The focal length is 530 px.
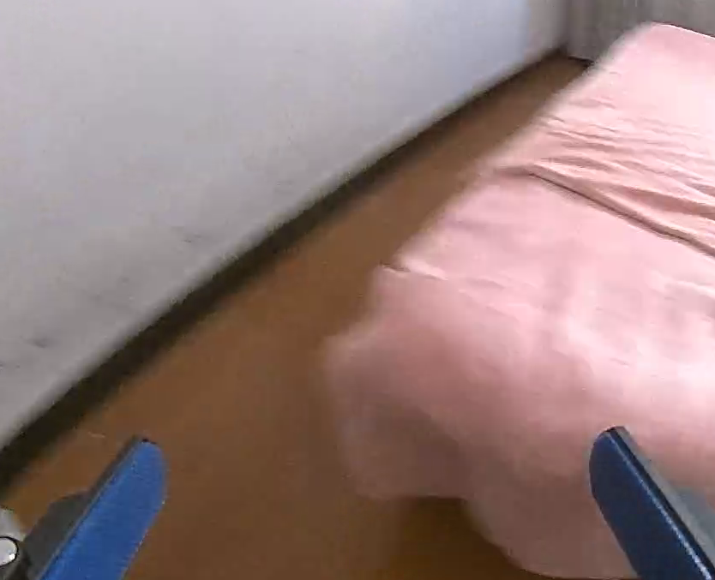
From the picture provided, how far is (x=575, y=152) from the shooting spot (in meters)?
0.74

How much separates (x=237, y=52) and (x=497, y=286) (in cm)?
73.3

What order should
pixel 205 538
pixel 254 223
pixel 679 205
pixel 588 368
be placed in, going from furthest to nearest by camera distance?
pixel 254 223 → pixel 205 538 → pixel 679 205 → pixel 588 368

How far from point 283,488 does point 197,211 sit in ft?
1.89

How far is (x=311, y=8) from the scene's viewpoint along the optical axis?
1038mm

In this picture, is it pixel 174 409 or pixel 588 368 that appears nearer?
pixel 588 368

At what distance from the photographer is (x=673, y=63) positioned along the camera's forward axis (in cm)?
103.5

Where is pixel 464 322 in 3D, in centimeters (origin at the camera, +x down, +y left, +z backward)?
(3.1, -10.2, -49.9)

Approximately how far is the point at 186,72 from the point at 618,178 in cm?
75.8

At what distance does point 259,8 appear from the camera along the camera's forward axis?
36.90 inches

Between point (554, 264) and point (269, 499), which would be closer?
point (554, 264)

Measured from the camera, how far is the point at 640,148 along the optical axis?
736mm

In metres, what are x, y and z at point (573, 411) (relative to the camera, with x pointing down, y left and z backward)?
(0.102, -0.181, -0.411)

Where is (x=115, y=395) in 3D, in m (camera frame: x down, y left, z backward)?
(0.223, 0.520, -1.032)

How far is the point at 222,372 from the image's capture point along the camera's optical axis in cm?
105.4

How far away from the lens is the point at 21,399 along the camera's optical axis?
0.87 m

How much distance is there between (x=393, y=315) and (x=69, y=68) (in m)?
0.65

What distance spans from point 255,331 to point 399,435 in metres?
0.66

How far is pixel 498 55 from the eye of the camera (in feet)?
5.60

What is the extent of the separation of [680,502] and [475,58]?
69.83 inches

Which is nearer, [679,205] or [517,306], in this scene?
[517,306]

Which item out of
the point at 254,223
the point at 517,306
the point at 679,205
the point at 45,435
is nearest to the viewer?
the point at 517,306

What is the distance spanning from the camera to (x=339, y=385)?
553mm
